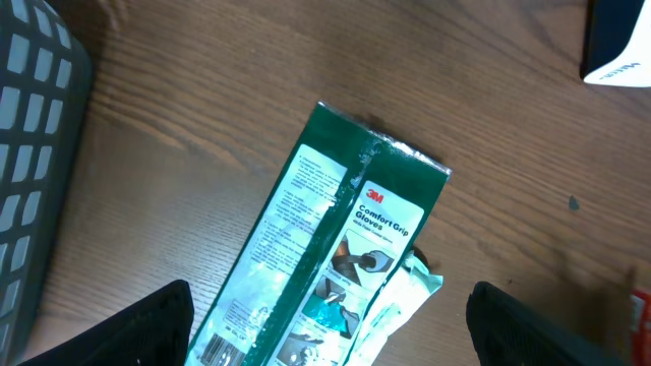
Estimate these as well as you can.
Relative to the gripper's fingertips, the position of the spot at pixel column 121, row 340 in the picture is lower.
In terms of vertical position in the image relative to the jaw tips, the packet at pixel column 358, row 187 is further up.
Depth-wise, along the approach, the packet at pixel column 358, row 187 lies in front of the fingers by 0.20 meters.
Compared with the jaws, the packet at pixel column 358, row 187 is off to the right.
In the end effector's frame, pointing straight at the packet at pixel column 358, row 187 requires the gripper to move down.
